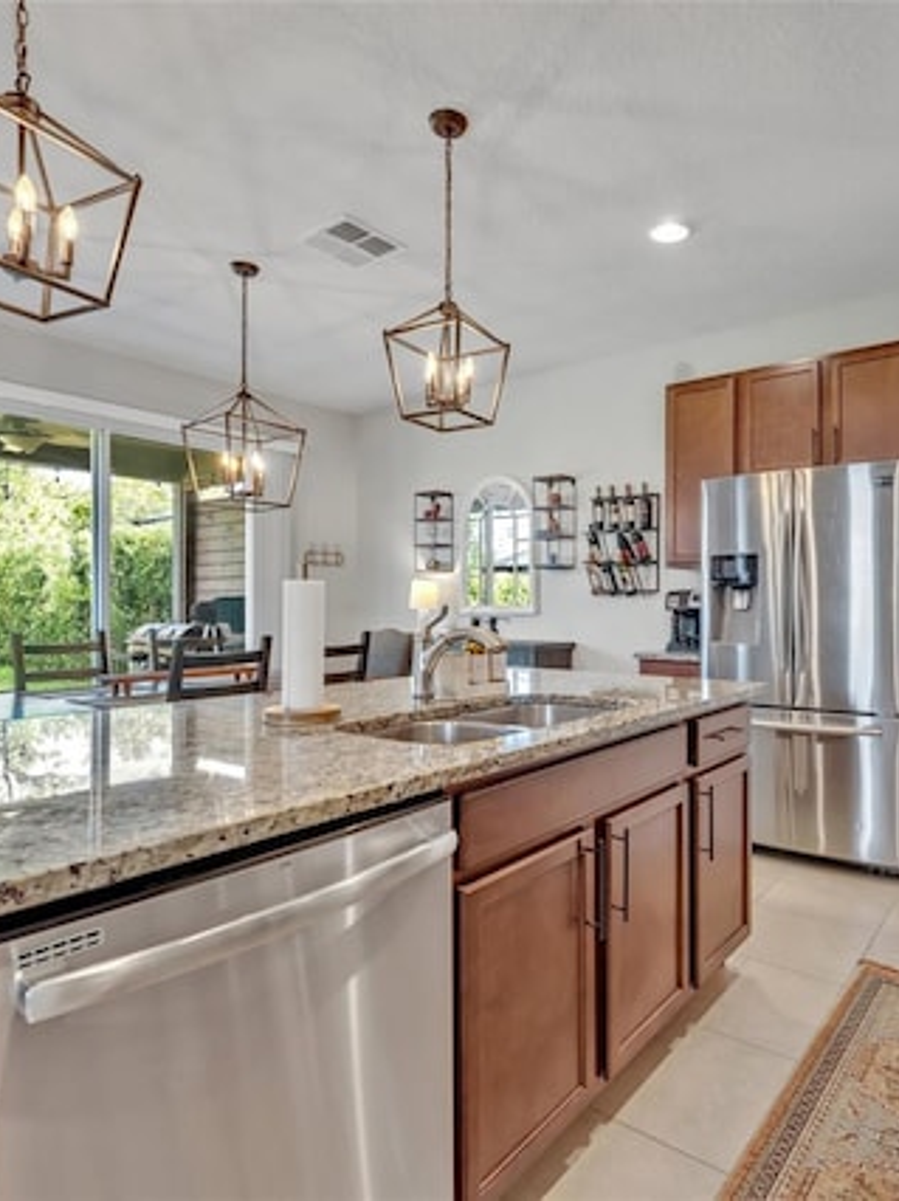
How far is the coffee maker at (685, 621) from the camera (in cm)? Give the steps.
Endpoints: (682, 588), (683, 653)
True size ≈ 38.7 cm
Apparent size = √((683 − 682)² + (653 − 588)²) = 65 px
Focal length ≈ 790 px
Depth = focal length × true size / apparent size = 790 × 38.7 / 65 = 470.4 cm
